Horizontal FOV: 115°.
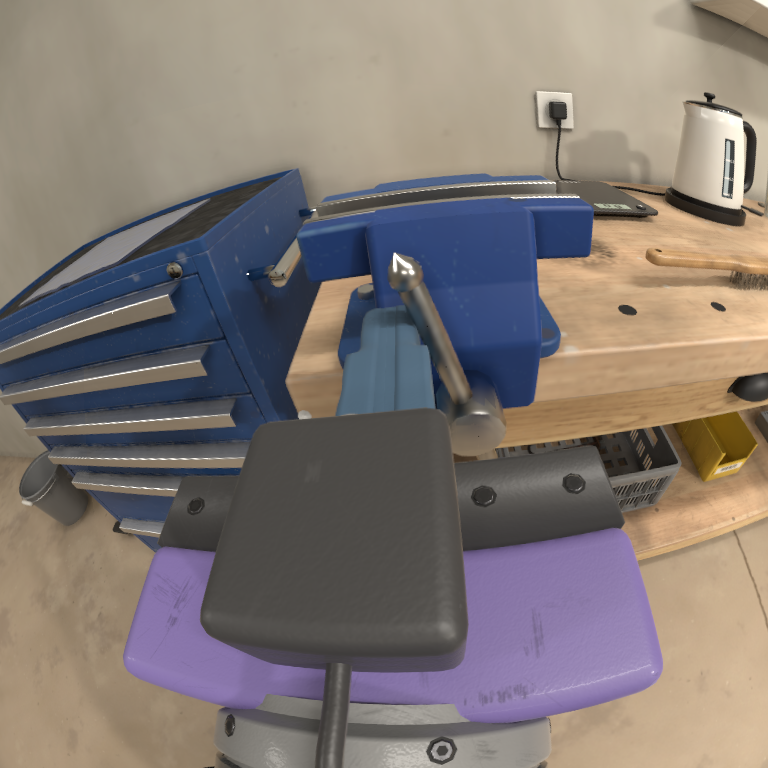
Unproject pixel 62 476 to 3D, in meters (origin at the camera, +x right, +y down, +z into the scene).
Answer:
(-1.368, 0.393, 1.186)

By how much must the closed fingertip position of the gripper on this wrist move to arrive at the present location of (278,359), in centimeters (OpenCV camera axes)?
(-16.2, -1.7, 40.0)

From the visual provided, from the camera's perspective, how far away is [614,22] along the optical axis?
441 mm

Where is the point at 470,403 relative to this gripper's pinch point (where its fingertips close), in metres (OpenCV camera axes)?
(0.032, 0.028, -0.002)

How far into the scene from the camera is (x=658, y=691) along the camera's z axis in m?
0.559

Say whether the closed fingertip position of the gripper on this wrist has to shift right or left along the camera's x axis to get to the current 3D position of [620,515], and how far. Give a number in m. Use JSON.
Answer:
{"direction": "right", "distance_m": 0.039}

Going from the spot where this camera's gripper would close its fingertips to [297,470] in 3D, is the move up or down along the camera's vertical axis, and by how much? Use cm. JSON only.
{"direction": "down", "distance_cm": 3.2}

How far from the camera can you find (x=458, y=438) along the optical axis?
0.526 feet

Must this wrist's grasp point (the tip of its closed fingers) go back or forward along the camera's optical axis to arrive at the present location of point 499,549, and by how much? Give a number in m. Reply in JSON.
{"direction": "back", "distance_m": 0.099}

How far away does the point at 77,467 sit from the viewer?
694 millimetres

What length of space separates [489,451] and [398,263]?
9.5 centimetres

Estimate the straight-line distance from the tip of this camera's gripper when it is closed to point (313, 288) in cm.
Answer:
65.3

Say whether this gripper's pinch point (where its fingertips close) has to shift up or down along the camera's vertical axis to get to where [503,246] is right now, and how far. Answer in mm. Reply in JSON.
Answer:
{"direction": "up", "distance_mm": 39}

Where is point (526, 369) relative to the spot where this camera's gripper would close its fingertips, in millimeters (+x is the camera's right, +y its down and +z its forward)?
(64, 13, 17)

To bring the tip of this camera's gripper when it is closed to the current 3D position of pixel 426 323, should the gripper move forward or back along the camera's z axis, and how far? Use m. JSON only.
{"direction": "back", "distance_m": 0.025}

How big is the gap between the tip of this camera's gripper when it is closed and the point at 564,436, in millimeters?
330

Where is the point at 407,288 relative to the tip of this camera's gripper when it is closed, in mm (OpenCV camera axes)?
(4, -11, -35)

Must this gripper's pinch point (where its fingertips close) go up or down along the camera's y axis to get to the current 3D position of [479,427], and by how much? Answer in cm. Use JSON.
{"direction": "down", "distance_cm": 3.8}
